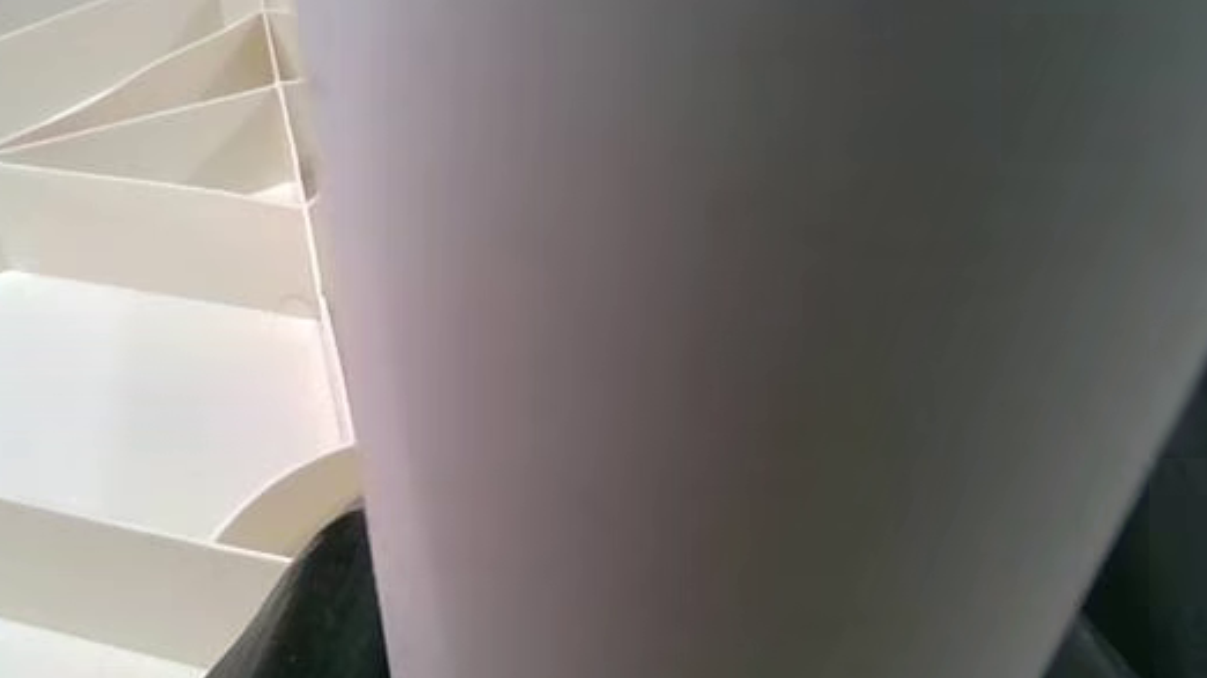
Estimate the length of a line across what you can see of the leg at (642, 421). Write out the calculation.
Actual size ≈ 5.0 cm
Edges: (354, 421), (1175, 421)
Size in pixels = 1175 − 354 = 821 px
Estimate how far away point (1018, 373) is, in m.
0.048
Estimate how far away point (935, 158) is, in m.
0.042
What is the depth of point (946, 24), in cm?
3.9
